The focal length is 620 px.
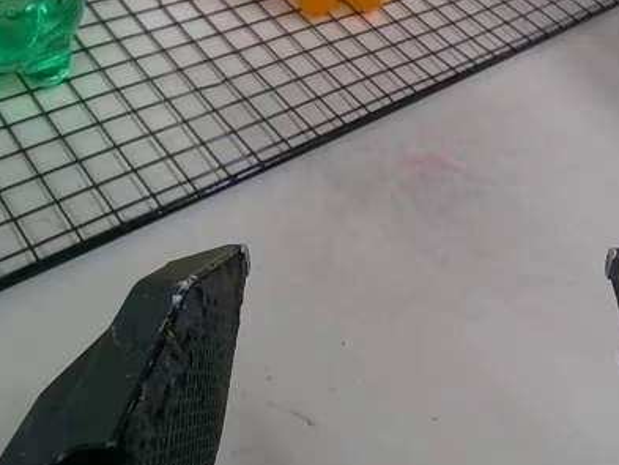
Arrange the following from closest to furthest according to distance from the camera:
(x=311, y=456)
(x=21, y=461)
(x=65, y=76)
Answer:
(x=21, y=461), (x=311, y=456), (x=65, y=76)

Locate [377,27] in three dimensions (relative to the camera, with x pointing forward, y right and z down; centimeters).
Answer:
(27.6, 3.1, -9.3)

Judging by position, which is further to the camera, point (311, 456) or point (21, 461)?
point (311, 456)

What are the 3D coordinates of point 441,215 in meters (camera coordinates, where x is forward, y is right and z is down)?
(0.218, 0.047, -0.006)

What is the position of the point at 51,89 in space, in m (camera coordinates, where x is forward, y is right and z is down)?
(0.233, -0.094, -0.053)

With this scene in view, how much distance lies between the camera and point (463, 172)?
0.231m

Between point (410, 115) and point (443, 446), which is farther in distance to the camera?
point (410, 115)

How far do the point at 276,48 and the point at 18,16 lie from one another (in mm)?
98

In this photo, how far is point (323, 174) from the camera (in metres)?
0.222

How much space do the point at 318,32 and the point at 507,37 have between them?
0.302 ft

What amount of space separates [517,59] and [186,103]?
150 millimetres

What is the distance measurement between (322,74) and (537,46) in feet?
0.360

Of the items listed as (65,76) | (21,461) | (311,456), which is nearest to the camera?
(21,461)

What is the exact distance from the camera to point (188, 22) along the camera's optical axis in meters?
0.265

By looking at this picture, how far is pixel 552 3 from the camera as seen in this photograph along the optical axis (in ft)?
1.017

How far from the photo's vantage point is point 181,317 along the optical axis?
0.250 ft

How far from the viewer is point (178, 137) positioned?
226 millimetres

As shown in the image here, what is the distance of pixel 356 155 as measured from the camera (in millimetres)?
229

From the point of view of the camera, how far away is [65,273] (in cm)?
18.8

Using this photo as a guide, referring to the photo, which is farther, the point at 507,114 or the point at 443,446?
the point at 507,114

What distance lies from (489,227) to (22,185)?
156mm

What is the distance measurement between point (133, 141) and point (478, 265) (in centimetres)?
12.7

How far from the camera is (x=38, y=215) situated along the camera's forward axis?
200 millimetres
